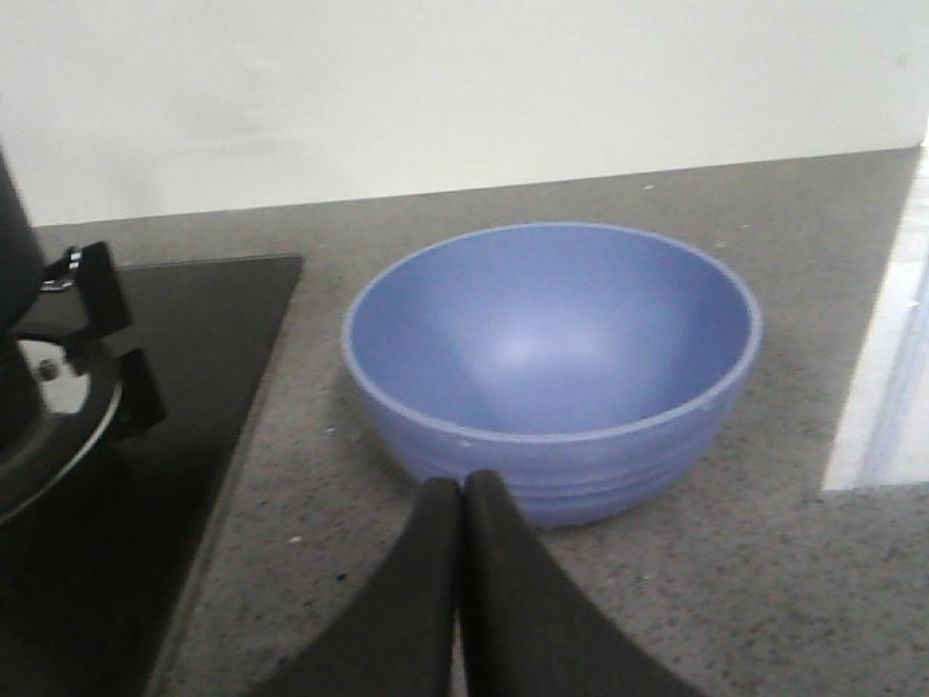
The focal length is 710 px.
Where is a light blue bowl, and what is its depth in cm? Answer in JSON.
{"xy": [572, 359], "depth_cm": 33.2}
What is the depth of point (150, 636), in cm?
23.6
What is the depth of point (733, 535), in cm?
25.9
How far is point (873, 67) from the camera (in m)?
0.574
